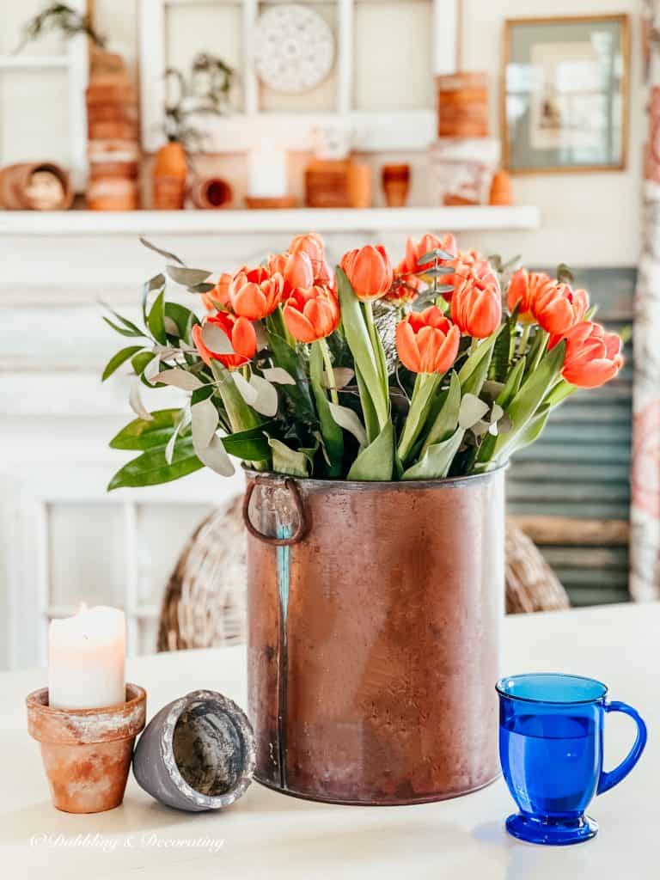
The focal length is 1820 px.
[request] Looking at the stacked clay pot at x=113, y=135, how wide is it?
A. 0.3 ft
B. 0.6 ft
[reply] A
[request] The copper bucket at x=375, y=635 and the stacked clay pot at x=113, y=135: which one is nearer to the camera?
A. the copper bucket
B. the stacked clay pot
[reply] A
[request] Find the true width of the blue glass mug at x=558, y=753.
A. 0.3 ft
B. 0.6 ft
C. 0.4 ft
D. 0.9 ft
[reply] C
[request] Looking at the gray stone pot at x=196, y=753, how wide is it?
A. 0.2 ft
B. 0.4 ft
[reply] B
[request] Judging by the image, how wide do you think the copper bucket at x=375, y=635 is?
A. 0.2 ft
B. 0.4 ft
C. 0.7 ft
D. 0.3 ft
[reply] C
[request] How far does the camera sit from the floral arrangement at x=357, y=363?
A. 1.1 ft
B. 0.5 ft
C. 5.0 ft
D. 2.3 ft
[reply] C
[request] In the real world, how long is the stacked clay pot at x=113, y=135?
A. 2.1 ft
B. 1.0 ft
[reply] B
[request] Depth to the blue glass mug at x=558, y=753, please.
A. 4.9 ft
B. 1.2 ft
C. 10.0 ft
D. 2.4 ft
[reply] A
